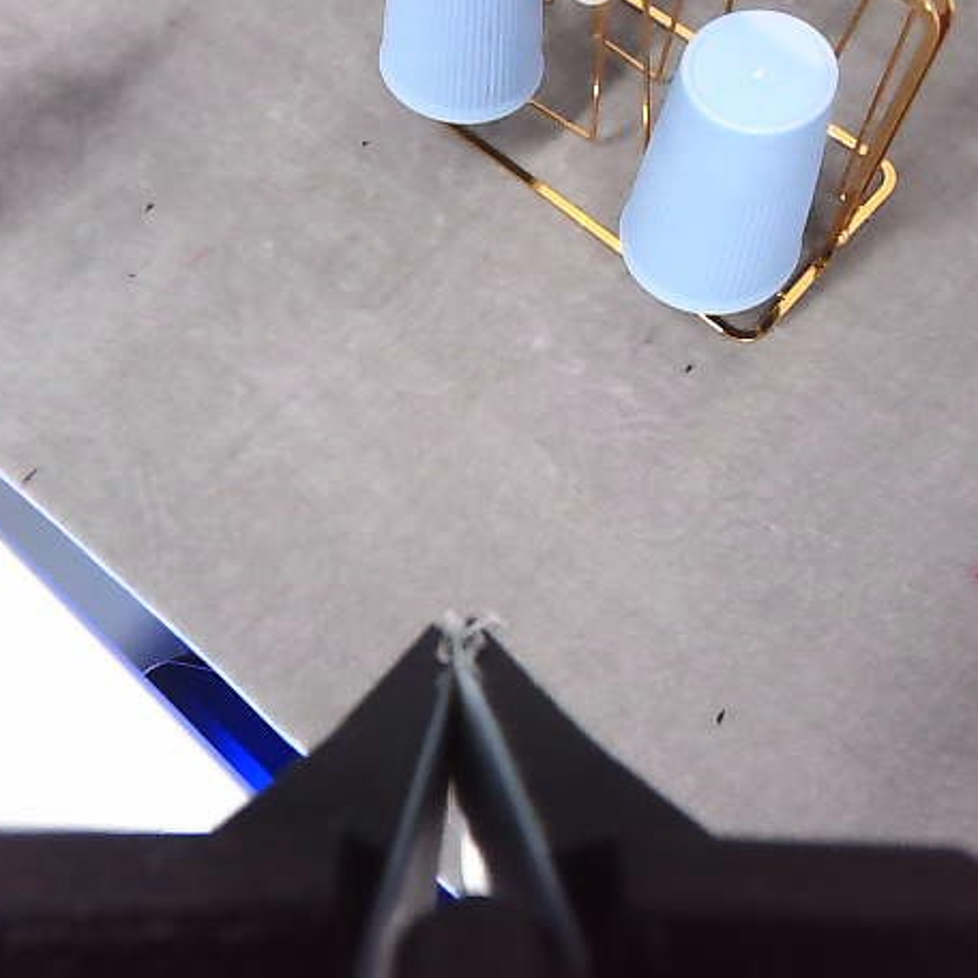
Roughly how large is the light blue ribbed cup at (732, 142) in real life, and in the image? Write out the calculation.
Actual size: about 12.4 cm
Endpoints: (693, 312), (763, 11)
Size in pixels = sqrt((763 - 693)^2 + (312 - 11)^2) = 309 px
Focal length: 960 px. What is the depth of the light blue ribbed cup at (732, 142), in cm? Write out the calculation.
Depth = focal length * actual size / size in pixels = 960 * 12.4 / 309 = 38.5 cm
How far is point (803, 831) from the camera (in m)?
0.405
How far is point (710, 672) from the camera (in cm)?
42.8
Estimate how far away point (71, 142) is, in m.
0.538
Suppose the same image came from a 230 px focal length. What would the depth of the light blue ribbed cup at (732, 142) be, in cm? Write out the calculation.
Depth = focal length * actual size / size in pixels = 230 * 12.4 / 309 = 9.2 cm
